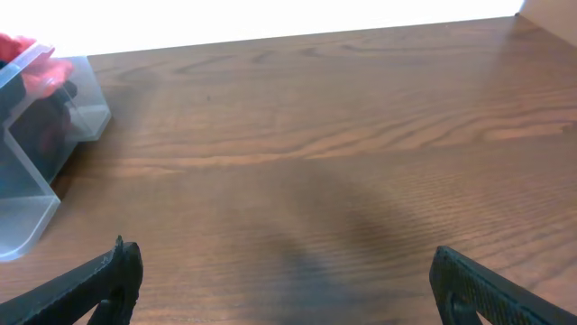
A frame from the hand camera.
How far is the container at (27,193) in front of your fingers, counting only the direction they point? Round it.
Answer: 19 cm
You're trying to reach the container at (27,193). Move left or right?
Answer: left
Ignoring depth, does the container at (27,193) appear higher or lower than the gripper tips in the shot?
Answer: higher
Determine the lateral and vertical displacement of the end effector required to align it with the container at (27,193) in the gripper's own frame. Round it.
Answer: left by 27 cm; down by 9 cm
